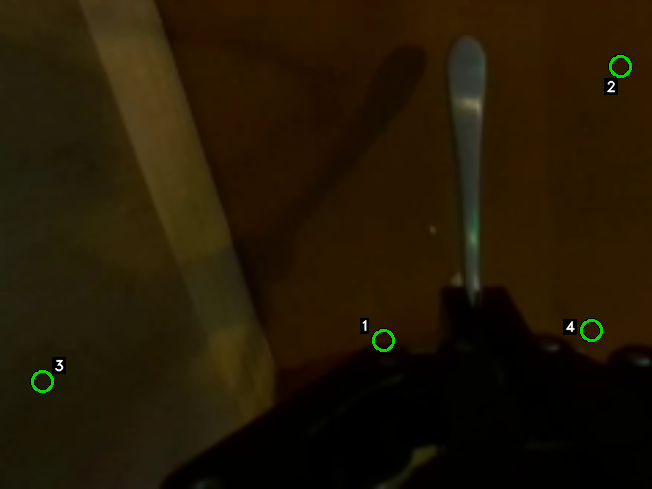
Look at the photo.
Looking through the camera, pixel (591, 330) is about 248 mm away.
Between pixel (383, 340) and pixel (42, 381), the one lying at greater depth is pixel (383, 340).
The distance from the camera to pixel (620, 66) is 194 mm.
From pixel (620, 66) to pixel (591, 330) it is 121 mm.
